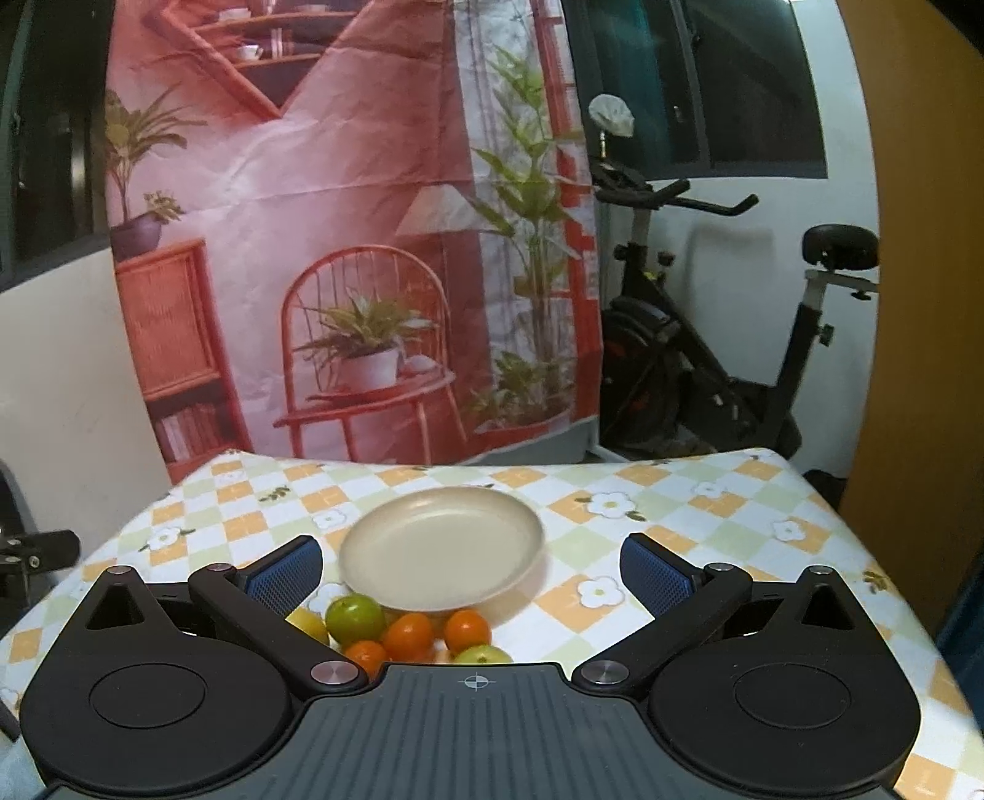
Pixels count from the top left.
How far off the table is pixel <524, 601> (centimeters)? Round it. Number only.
0
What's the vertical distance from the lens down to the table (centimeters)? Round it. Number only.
28
